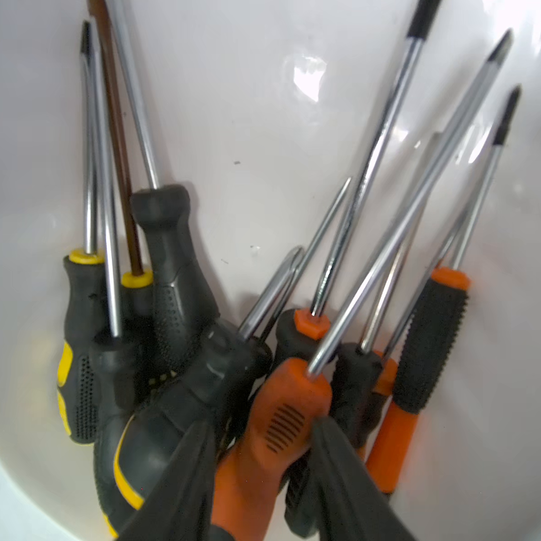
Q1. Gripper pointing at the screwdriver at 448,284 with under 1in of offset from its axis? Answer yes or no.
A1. No

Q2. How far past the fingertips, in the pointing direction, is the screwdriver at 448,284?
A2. ~21mm

